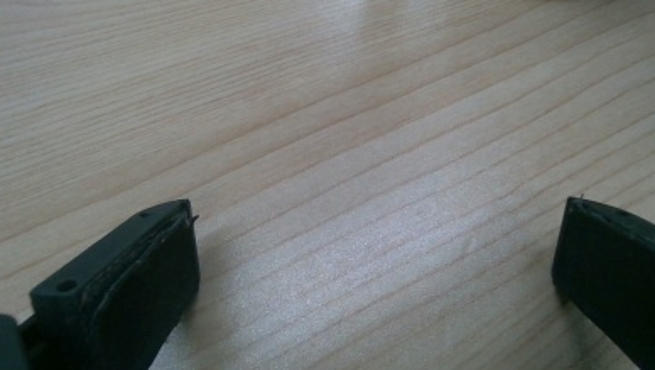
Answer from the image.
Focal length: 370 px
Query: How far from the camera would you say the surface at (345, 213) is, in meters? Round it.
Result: Approximately 0.11 m.
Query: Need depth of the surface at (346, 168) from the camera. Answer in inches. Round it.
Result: It's about 5 in away.
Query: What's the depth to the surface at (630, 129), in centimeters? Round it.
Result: About 13 cm.
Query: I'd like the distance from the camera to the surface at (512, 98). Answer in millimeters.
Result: That's 133 mm.
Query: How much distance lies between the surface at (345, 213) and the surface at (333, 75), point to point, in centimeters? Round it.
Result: Around 5 cm, point to point.
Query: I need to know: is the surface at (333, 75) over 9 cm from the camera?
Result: Yes
